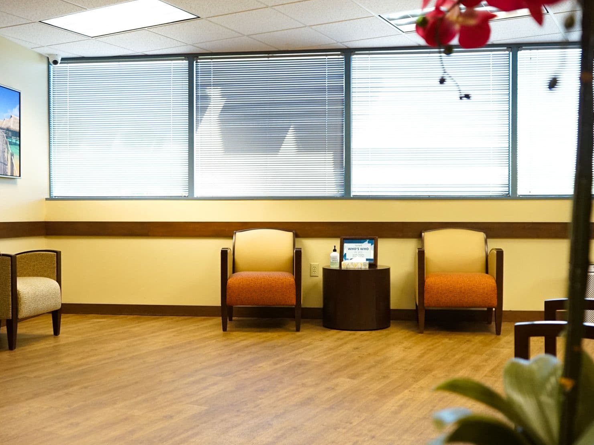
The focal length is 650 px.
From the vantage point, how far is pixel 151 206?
21.9 ft

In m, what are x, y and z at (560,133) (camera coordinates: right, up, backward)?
(2.57, 0.87, -6.33)

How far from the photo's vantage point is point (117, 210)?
6731 mm

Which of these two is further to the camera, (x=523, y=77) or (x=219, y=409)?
(x=523, y=77)

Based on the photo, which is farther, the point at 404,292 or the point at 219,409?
the point at 404,292

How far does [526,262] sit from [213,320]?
3.10m

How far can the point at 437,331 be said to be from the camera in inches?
230

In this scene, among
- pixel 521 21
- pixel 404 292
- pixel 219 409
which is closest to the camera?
pixel 219 409

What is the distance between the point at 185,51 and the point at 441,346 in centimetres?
388

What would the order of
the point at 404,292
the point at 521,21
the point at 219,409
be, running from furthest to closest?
the point at 404,292 > the point at 521,21 > the point at 219,409

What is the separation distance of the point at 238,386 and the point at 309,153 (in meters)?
3.28

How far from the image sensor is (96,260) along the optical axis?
266 inches

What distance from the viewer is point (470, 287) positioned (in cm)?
554

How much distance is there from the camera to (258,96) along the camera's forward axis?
22.0 feet

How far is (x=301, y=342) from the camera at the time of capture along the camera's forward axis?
5276 millimetres

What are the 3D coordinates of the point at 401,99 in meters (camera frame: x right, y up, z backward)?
(1.05, 1.24, -6.53)

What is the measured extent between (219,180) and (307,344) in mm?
2244

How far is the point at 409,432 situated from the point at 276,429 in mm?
625

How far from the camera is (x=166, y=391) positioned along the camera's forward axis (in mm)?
3770

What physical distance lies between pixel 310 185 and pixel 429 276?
1614mm

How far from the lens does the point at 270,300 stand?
18.7ft

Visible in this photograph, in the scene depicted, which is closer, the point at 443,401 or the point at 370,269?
the point at 443,401

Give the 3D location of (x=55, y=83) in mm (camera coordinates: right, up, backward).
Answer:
(-2583, 1484, -6929)
